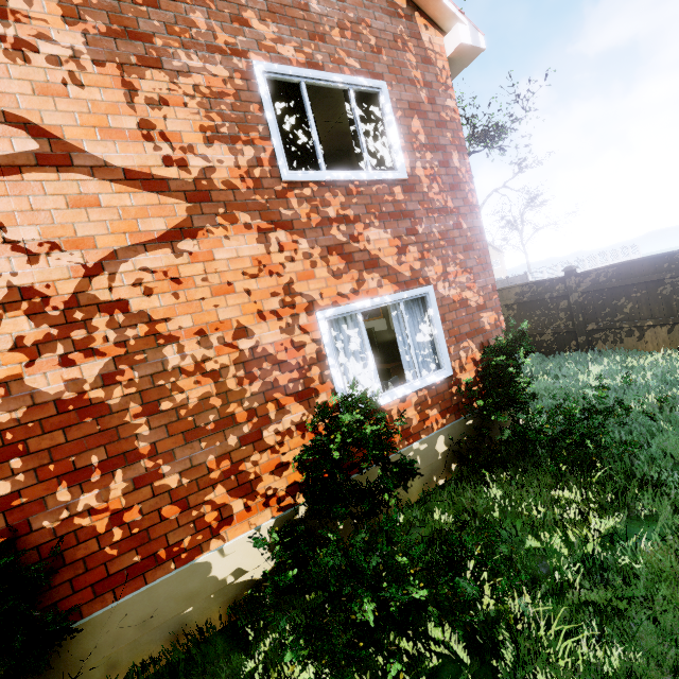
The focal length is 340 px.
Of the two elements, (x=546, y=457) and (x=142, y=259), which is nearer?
(x=142, y=259)

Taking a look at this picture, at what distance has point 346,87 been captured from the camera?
463 cm

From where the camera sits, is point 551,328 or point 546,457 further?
point 551,328

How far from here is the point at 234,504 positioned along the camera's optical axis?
357 cm

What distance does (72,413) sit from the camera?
296cm

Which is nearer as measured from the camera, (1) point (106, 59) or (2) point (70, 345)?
(2) point (70, 345)

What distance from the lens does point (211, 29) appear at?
12.3 feet

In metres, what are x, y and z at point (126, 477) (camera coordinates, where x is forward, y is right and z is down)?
(3.12, -1.96, 1.27)

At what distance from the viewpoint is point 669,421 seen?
5.04 metres

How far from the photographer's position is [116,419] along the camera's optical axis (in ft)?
10.2

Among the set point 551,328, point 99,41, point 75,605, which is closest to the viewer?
point 75,605

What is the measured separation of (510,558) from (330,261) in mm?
3771

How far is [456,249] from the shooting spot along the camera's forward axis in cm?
545

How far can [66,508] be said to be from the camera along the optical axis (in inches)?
114

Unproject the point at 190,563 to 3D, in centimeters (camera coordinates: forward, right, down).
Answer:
(333, -146, 220)

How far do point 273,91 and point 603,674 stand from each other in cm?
620

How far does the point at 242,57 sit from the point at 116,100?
60.5 inches

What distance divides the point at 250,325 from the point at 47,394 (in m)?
1.85

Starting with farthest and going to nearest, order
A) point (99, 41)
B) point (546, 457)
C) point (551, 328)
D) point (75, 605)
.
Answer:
point (551, 328) → point (546, 457) → point (99, 41) → point (75, 605)

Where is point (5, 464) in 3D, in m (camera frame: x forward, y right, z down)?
(2.74, -2.69, 1.01)

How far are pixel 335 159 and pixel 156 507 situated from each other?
27.1 ft

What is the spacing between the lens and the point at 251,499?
144 inches

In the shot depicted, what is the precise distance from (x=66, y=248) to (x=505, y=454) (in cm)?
591
